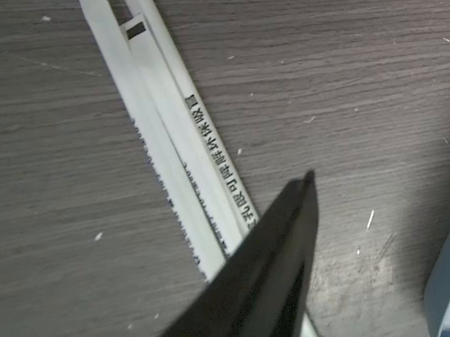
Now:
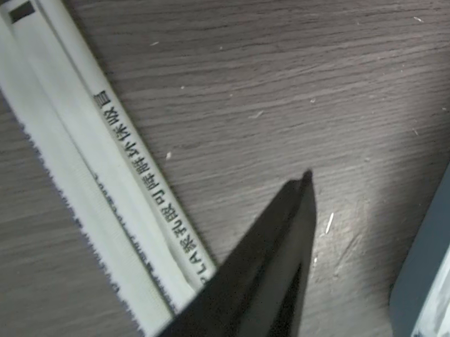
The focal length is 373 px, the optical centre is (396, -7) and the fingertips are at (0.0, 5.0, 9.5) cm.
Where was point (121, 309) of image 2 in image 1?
[200, 280]
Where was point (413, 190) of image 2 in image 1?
[444, 194]
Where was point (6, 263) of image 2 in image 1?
[115, 234]
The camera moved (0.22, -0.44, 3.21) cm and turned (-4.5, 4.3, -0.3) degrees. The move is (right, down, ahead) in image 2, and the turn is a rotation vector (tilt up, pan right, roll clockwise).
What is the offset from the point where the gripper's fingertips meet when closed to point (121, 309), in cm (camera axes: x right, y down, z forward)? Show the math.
In image 1: (200, 280)
Lens distortion: small
With the camera's turn undone = (200, 280) rotated by (4.5, -4.3, 0.3) degrees = (174, 246)
Parallax in y = 246 − 309 = -63 px
Pixels from centre = 246 − (-7) = 253 px
Depth = (focal length × move down − pixels from centre × move ahead) ÷ parallax = (373 × (-0.44) − 253 × 3.21) ÷ (-63) = (-164.12 − 812.13) ÷ (-63) = -976.25 ÷ (-63) = 15.5 cm
Right of the camera ≈ -11.5 cm
Down from the camera ≈ 12.3 cm
From the fingertips = (right, down, depth) − fingertips = (-11.5, 12.3, 15.5) − (0.0, 5.0, 9.5) = (-11.5, 7.3, 6.0) cm
If I closed now, would that point be between the fingertips? no
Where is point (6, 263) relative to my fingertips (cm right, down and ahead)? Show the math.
In image 1: (115, 234)
Lens distortion: small
With the camera's turn undone = (115, 234) rotated by (4.5, -4.3, 0.3) degrees = (82, 206)
Parallax in x = 82 − 6 = 76 px
Pixels from centre = 82 − 396 = -314 px
Depth = (focal length × move right − pixels from centre × move ahead) ÷ parallax = (373 × 0.22 − (-314) × 3.21) ÷ 76 = (82.06 − (-1007.94)) ÷ 76 = 1090 ÷ 76 = 14.3 cm
Right of the camera ≈ -15.0 cm
Down from the camera ≈ 9.7 cm
From the fingertips = (right, down, depth) − fingertips = (-15.0, 9.7, 14.3) − (0.0, 5.0, 9.5) = (-15.0, 4.7, 4.8) cm
If I closed now, would that point be between the fingertips? no
